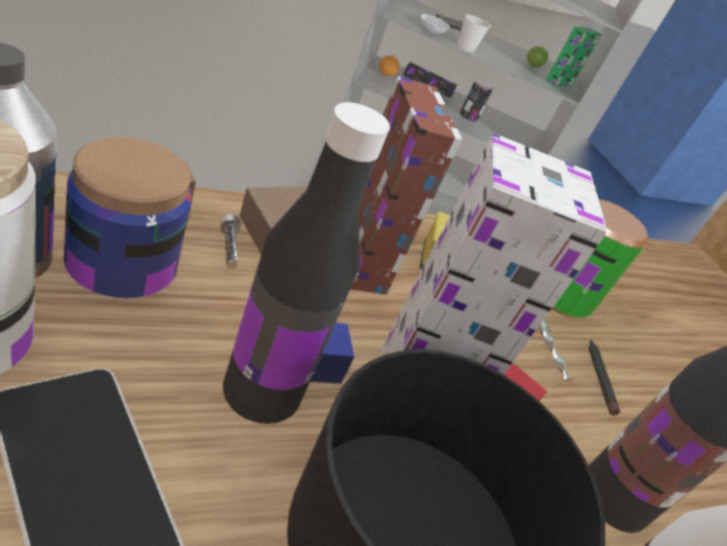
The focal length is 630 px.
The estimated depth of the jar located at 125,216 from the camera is 43.6 cm.
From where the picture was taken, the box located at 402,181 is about 51.2 cm away.
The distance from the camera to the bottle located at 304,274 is 35.9 cm.
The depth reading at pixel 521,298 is 39.9 cm.
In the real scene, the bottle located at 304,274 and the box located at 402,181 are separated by 18.3 cm, point to point.
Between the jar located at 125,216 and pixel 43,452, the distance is 16.1 cm.
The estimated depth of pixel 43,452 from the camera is 37.0 cm.
